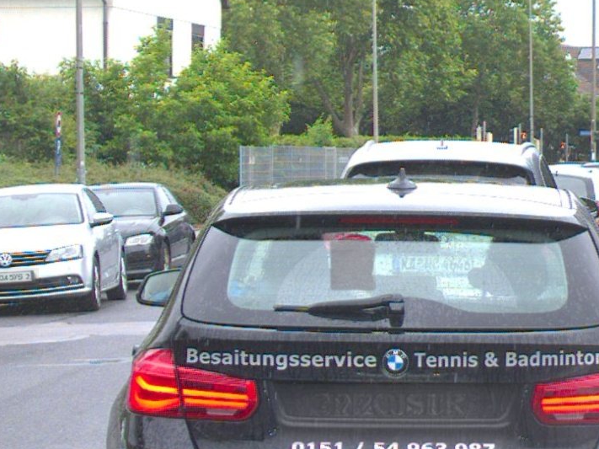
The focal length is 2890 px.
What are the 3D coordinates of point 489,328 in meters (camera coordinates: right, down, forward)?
(0.57, 0.31, 8.65)

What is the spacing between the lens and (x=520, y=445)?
7967 mm

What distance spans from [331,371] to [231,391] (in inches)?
11.2

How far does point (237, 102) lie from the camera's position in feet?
239

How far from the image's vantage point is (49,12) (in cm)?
7841

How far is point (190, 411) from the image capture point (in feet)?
26.7

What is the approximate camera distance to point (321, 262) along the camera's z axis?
9773 mm

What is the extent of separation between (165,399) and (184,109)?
64374 mm

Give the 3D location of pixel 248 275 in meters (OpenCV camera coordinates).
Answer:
(-0.14, 0.14, 8.16)

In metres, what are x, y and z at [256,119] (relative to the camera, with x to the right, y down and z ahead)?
(-1.09, -2.66, 73.68)

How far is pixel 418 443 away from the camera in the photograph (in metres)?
8.03

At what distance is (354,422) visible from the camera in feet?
26.4

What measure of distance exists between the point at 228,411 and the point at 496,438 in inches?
29.4

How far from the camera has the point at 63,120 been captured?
70.1m

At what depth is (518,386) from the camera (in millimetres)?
7937
